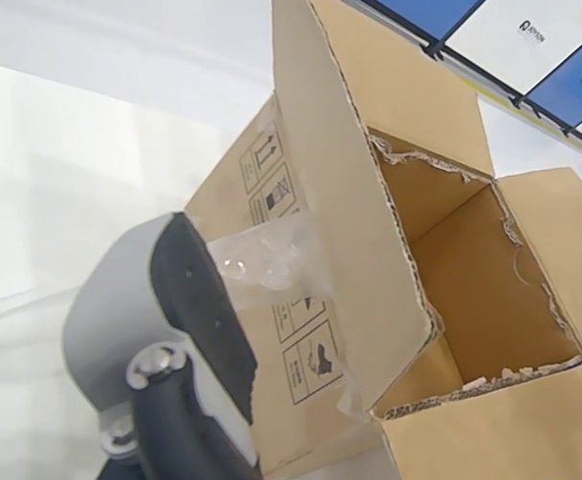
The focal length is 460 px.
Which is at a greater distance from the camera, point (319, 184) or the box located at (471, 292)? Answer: The box located at (471, 292) is deeper.
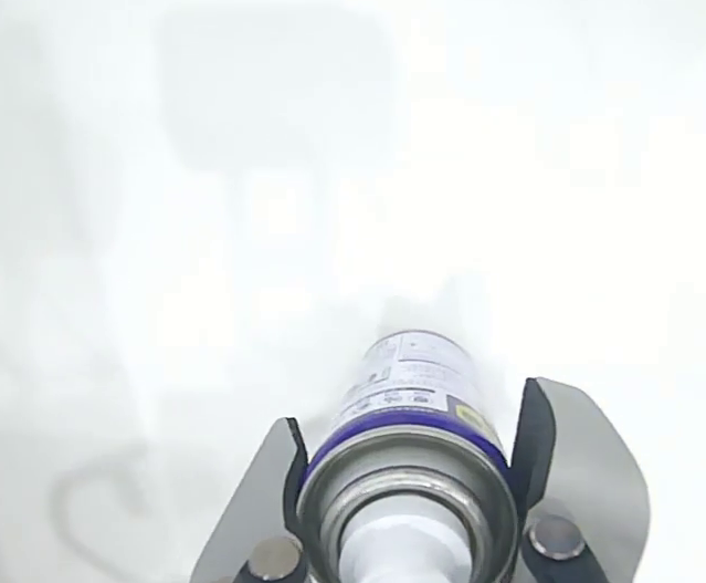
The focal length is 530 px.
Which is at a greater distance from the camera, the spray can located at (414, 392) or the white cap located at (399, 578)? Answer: The spray can is deeper.
